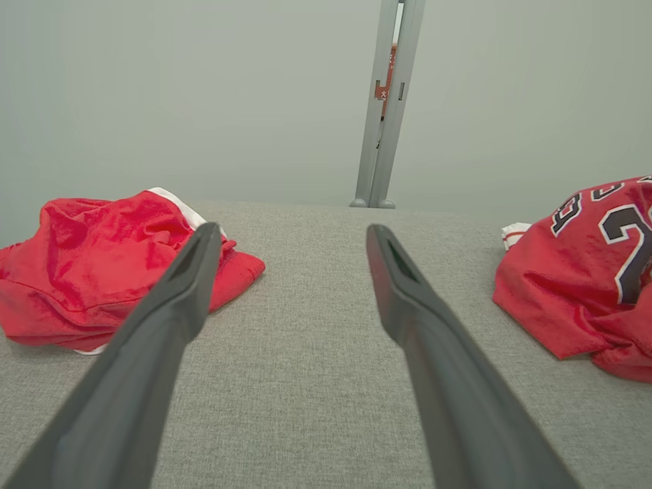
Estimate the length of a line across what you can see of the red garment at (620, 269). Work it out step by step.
Physical size ≈ 14.7 cm
Endpoints: (620, 181), (620, 376)
Size in pixels = 376 - 181 = 195 px
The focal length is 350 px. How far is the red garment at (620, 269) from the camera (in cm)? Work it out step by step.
Distance from the camera = focal length * physical size / size in pixels = 350 * 14.7 / 195 = 26.4 cm
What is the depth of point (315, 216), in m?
0.454
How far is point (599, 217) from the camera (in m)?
0.266
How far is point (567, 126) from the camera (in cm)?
72.8
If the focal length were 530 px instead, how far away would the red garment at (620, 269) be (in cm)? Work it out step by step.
Distance from the camera = focal length * physical size / size in pixels = 530 * 14.7 / 195 = 40.0 cm
